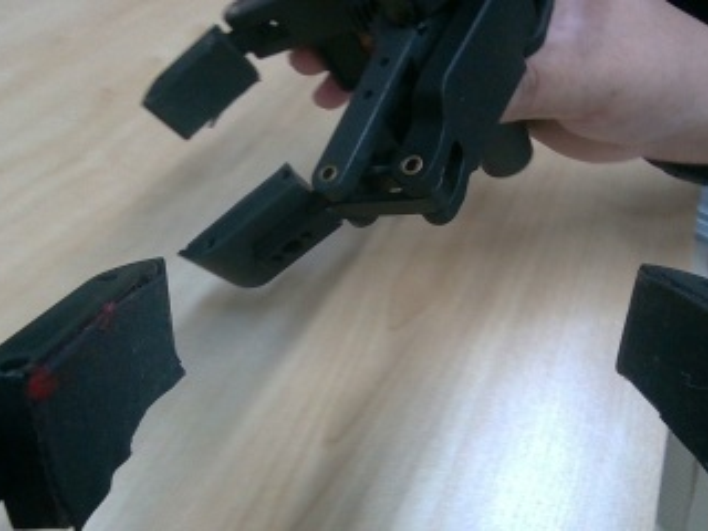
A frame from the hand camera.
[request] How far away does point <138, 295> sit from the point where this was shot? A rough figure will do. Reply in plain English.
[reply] Around 8 cm.
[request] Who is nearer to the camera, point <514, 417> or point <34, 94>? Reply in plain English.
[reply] It's point <514, 417>.
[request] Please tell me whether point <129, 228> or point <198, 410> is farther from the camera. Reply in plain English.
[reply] That would be point <129, 228>.
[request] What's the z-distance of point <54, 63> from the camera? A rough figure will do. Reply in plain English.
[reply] 31 cm from the camera.
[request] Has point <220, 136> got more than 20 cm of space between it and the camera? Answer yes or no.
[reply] Yes
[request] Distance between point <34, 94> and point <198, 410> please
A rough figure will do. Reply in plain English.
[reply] About 23 cm apart.
